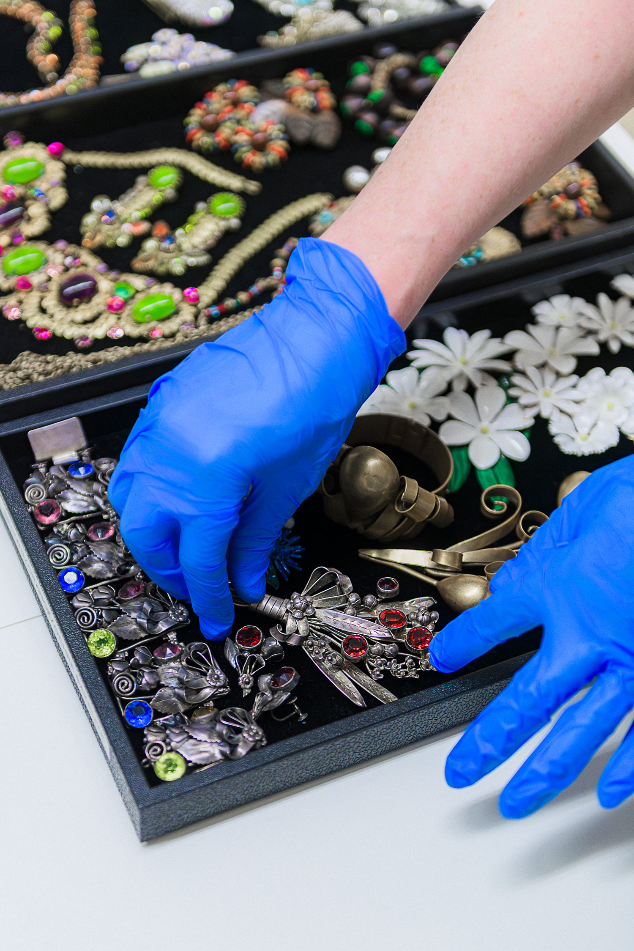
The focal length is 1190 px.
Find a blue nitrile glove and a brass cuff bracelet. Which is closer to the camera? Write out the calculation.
Blue nitrile glove: pixel (251, 432), depth ≈ 47.4 cm
Brass cuff bracelet: pixel (382, 483), depth ≈ 52.4 cm
Compare the depths: 47.4 < 52.4
Answer: blue nitrile glove
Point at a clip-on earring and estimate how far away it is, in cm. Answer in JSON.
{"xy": [251, 653], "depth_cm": 50.2}
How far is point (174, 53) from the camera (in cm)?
75.1
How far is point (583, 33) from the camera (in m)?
0.50
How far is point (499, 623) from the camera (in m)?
0.46
